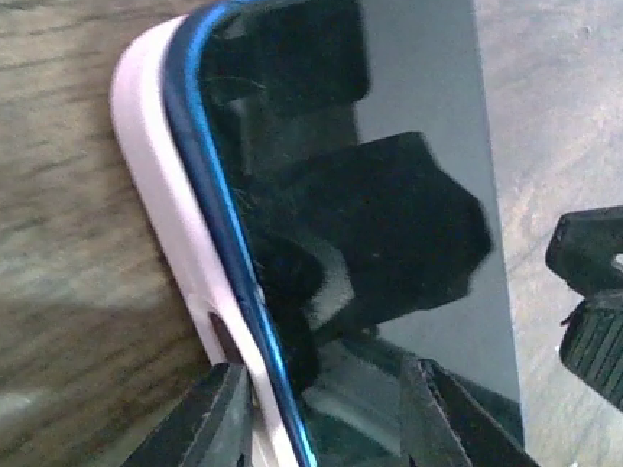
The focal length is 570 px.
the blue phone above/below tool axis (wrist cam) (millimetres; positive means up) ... 47
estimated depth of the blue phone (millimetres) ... 89
